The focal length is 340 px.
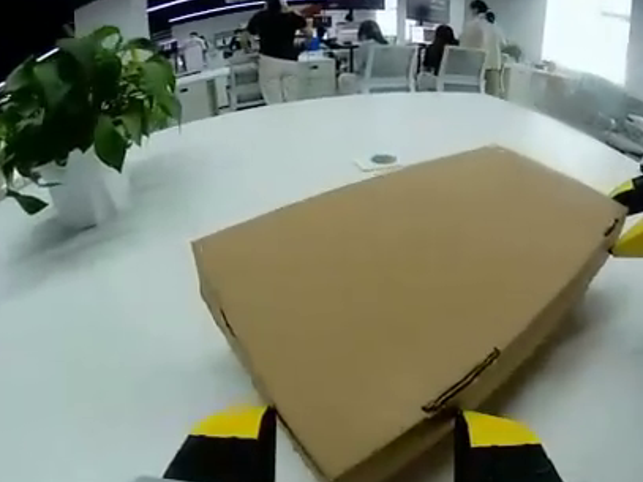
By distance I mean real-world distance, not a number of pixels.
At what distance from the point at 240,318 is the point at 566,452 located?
0.676ft

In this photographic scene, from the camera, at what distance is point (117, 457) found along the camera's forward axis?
161mm

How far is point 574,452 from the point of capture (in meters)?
0.130

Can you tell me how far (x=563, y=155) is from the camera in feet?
1.756

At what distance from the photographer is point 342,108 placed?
842 mm

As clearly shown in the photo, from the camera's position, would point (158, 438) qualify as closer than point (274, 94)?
Yes

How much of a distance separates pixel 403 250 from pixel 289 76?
9.013 ft

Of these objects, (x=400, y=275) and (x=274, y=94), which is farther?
(x=274, y=94)

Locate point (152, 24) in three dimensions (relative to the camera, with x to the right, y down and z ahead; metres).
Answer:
(-3.338, -4.056, 4.714)

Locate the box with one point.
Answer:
(400, 305)

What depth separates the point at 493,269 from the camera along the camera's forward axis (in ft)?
0.461

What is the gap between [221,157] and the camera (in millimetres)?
601

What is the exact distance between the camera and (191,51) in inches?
173.30

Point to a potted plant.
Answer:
[84,116]

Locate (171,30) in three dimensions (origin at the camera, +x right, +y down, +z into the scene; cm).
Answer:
(-298.3, -395.7, 493.9)

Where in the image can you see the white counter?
(52,353)

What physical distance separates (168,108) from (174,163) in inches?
6.67

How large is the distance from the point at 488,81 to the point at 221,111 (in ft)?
8.904

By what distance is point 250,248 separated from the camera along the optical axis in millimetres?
169
